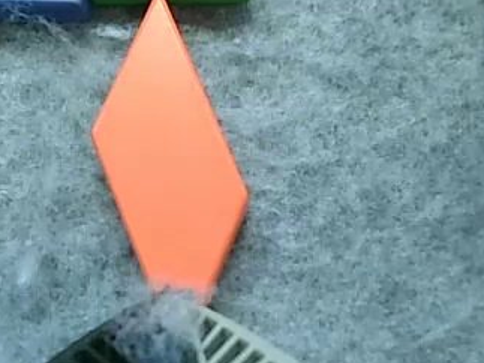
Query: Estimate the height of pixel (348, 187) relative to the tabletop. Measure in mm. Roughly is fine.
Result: 0 mm
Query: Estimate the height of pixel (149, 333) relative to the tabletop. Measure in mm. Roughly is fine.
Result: 18 mm
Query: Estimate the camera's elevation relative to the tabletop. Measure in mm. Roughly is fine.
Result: 138 mm
